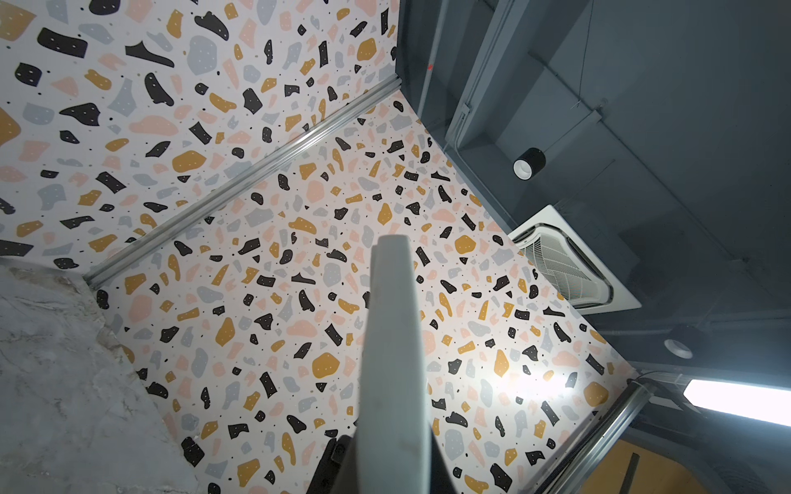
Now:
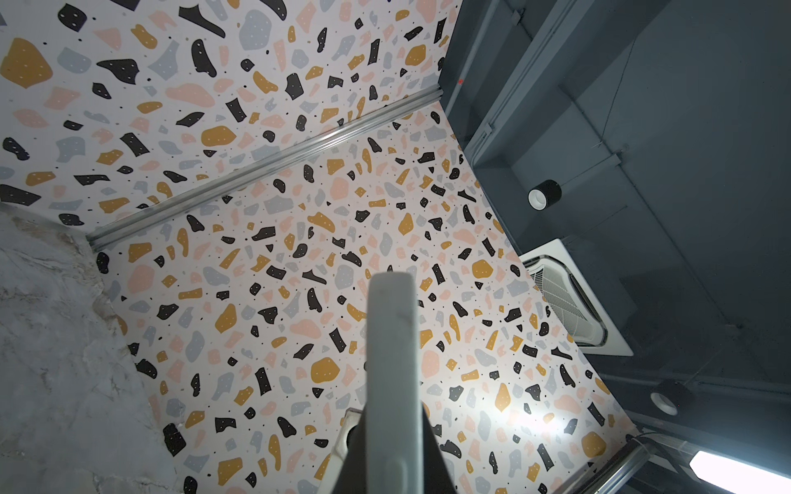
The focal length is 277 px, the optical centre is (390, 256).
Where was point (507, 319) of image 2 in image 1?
[496, 288]
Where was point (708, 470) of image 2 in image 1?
[702, 396]
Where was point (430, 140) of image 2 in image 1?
[396, 129]
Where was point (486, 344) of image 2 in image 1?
[478, 316]
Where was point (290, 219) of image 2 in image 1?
[272, 228]
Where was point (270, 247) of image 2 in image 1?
[256, 258]
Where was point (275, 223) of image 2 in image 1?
[259, 234]
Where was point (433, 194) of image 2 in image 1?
[407, 180]
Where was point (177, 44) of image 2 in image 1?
[130, 81]
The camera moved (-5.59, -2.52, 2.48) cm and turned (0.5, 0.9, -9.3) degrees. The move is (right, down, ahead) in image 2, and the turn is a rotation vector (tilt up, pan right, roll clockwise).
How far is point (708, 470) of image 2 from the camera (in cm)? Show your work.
Same point in image 1: (702, 396)
Lens distortion: small, but non-square pixels can throw off triangulation
Depth by eye ≈ 54.9 cm
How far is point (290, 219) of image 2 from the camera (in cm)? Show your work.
Same point in image 1: (272, 228)
Lens distortion: small
Without the rotation = (272, 228) rotated by (-0.5, -0.9, 9.3) degrees = (273, 211)
Disparity in x = 273 − 290 = -17 px
Pixels from centre = 273 − 390 = -117 px
Depth = (focal length × move right − pixels from centre × move ahead) / disparity = (277 × (-5.59) − (-117) × 2.48) / (-17) = (-1548.43 − (-290.16)) / (-17) = -1258.27 / (-17) = 74.0 cm
